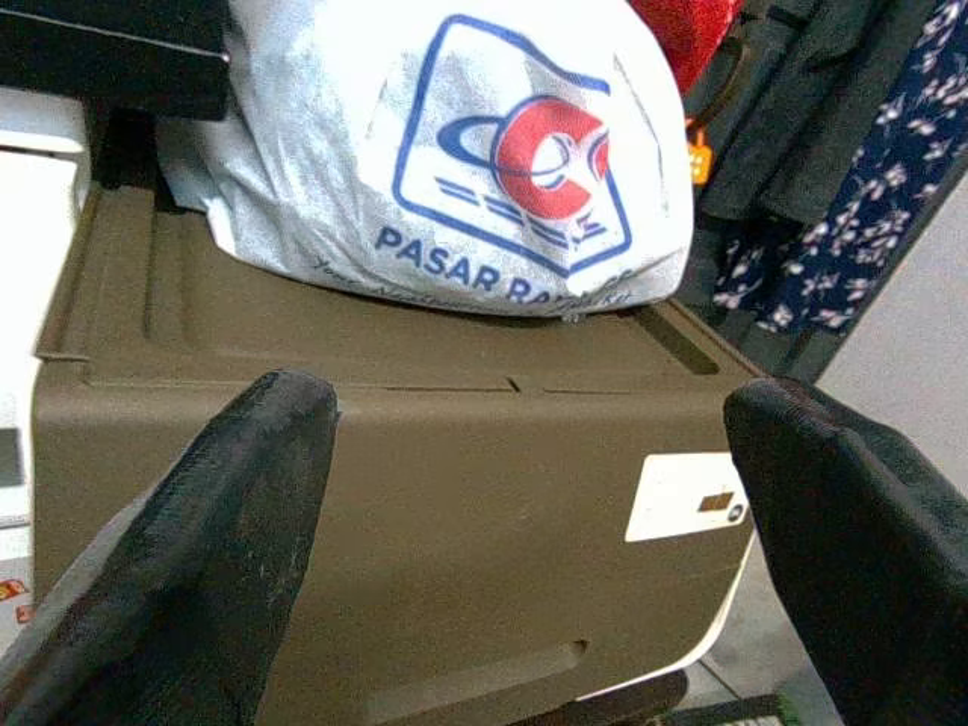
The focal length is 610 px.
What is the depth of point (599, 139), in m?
0.33
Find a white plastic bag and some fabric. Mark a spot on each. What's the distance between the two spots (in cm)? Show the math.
White plastic bag: at (456, 155), depth ~ 30.9 cm
Fabric: at (814, 279), depth ~ 112.2 cm
Difference across the image ~ 62.3 cm
Depth difference = 112.2 - 30.9 = 81.3 cm
Straight-line distance = sqrt(difference across the image**2 + depth difference**2) = sqrt(62.3**2 + 81.3**2) = 102.4 cm
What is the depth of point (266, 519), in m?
0.07
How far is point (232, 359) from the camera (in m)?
0.24
